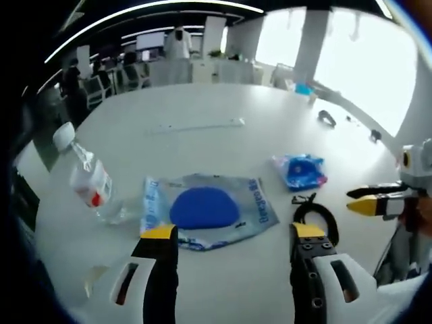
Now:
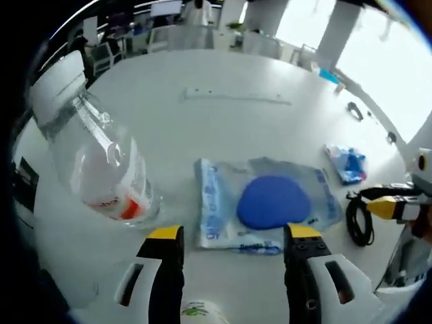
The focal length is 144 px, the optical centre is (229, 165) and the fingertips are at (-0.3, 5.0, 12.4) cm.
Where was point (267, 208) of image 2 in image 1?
[193, 212]
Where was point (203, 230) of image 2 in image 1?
[143, 223]
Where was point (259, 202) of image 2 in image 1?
[187, 208]
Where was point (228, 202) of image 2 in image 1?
[164, 209]
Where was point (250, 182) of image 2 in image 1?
[181, 193]
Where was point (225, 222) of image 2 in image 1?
[160, 222]
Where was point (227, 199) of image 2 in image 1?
[163, 206]
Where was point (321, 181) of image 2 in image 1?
[253, 189]
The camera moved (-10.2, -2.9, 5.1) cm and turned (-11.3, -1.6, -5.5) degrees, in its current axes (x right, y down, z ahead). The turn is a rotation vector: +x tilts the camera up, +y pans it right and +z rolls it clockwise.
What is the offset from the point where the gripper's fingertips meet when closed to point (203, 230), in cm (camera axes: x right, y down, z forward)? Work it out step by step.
Match in image 1: (143, 223)
Lens distortion: too large to triangulate
Estimated depth ≈ 13.9 cm
Right of the camera ≈ -2.7 cm
Down from the camera ≈ 6.8 cm
From the fingertips = (right, down, depth) - fingertips = (-2.7, 6.8, 13.9) - (-0.3, 5.0, 12.4) = (-2.4, 1.8, 1.5) cm
Would the fingertips close on that exact spot? maybe
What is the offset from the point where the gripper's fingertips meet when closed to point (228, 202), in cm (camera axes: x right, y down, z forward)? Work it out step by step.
Match in image 1: (164, 209)
Lens distortion: too large to triangulate
Estimated depth ≈ 16.9 cm
Right of the camera ≈ -0.1 cm
Down from the camera ≈ 4.5 cm
From the fingertips = (right, down, depth) - fingertips = (-0.1, 4.5, 16.9) - (-0.3, 5.0, 12.4) = (0.2, -0.5, 4.5) cm
Would the fingertips close on that exact spot? no
